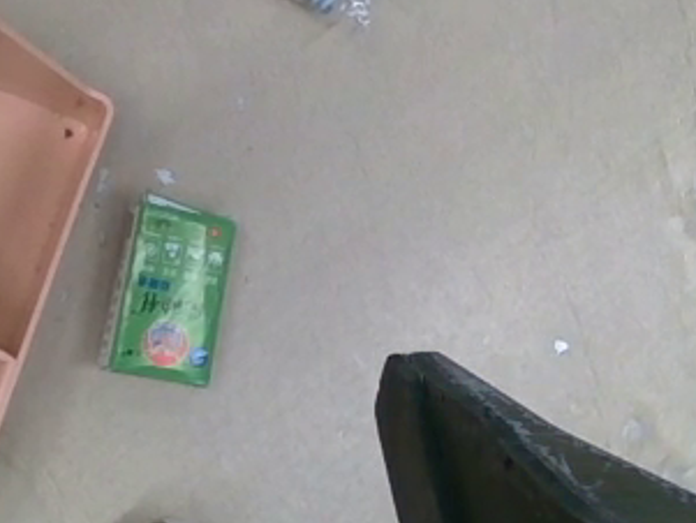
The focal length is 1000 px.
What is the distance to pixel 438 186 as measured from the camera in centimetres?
38.0

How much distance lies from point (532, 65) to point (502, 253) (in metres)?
0.07

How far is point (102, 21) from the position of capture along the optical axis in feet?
1.09

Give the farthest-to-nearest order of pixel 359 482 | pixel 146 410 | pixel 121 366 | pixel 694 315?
pixel 694 315 → pixel 359 482 → pixel 146 410 → pixel 121 366

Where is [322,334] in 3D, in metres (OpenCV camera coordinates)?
(-0.011, 0.026, 0.361)

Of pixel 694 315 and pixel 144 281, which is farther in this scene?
pixel 694 315

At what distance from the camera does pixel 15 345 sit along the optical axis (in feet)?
0.93

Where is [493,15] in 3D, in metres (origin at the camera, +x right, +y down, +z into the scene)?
(0.054, -0.095, 0.390)

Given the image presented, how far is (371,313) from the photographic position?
36.8 cm

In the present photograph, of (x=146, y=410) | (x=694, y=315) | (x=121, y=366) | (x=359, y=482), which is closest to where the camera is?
(x=121, y=366)

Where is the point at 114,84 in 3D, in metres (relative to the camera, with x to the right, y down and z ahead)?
(-0.081, -0.061, 0.334)

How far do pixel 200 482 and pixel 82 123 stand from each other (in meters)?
0.13

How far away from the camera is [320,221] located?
1.186 ft

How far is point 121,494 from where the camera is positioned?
0.33 m

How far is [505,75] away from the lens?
0.39 m

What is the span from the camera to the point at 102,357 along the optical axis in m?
0.32

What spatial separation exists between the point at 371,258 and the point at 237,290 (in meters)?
0.05

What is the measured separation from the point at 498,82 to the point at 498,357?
10.4 centimetres

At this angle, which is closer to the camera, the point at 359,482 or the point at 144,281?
the point at 144,281

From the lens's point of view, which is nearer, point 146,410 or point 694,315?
point 146,410

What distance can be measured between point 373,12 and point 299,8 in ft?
0.10

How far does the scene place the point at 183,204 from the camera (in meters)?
0.34

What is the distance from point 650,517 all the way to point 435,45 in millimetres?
305
